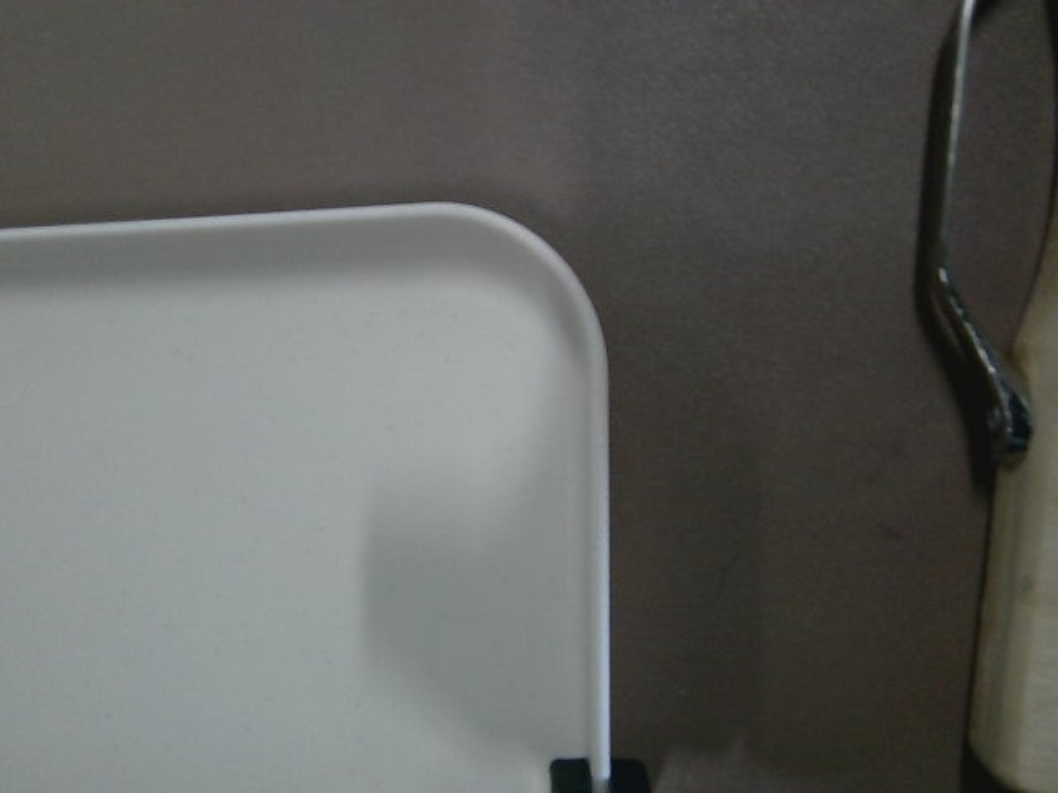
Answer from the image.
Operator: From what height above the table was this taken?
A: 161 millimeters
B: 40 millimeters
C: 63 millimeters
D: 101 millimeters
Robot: A
